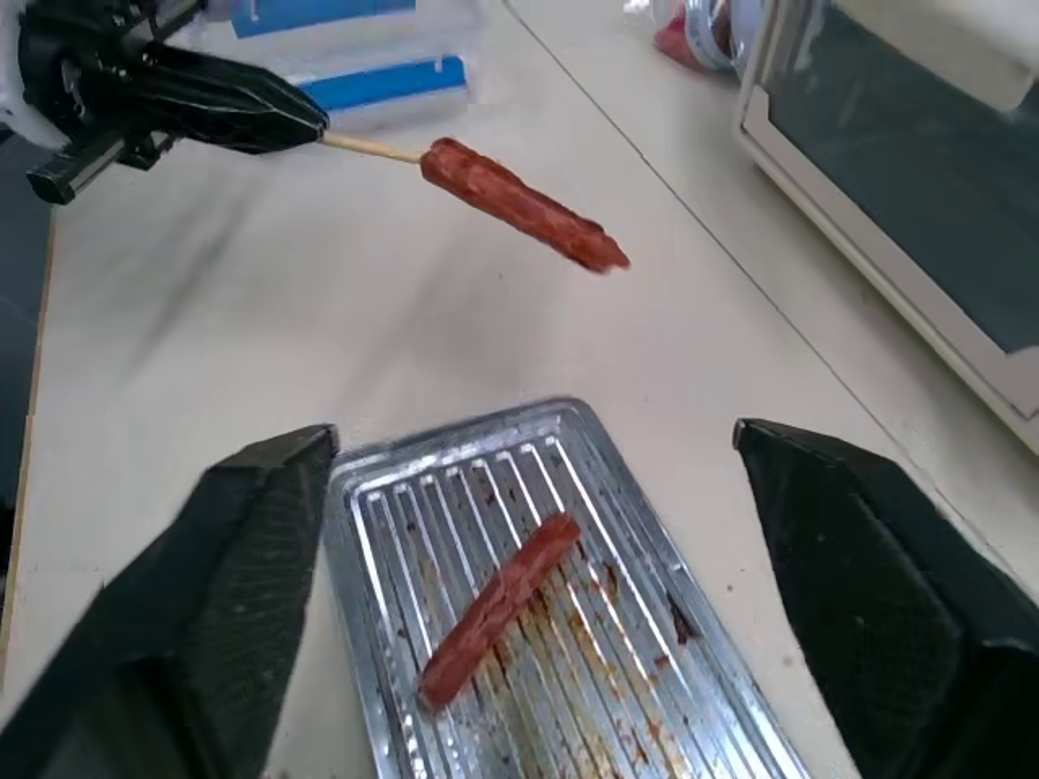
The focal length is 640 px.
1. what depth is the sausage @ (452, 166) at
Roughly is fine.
24 centimeters
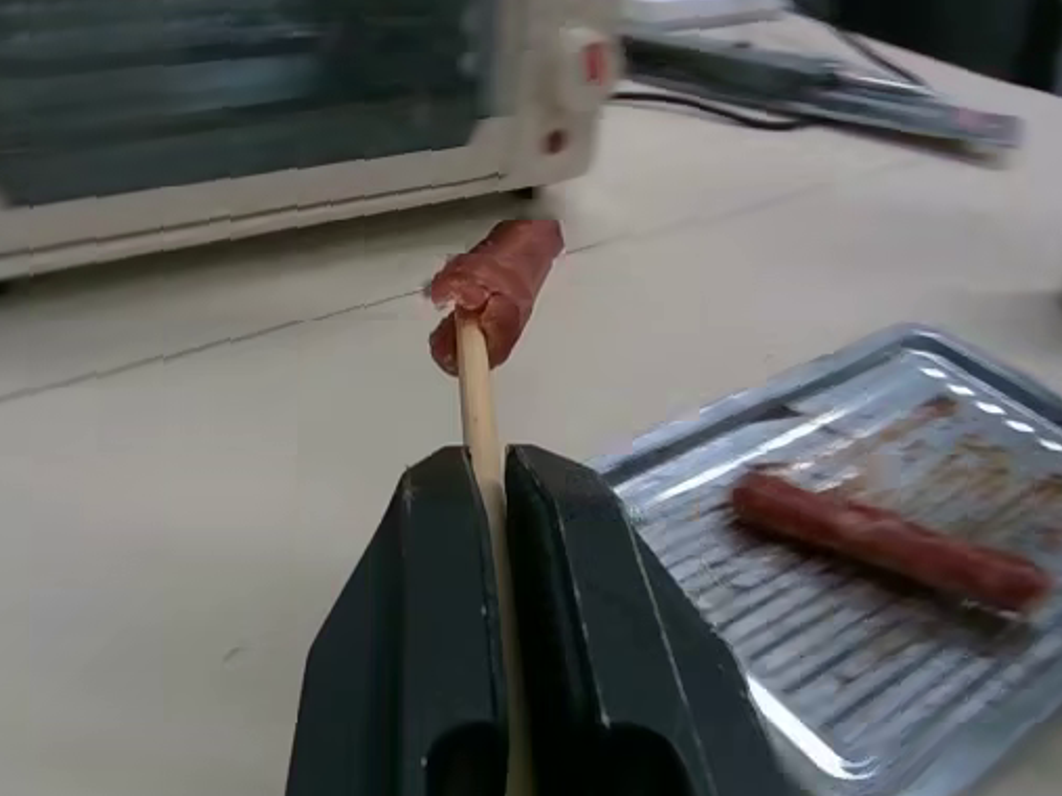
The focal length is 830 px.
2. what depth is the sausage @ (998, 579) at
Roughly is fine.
24 centimeters
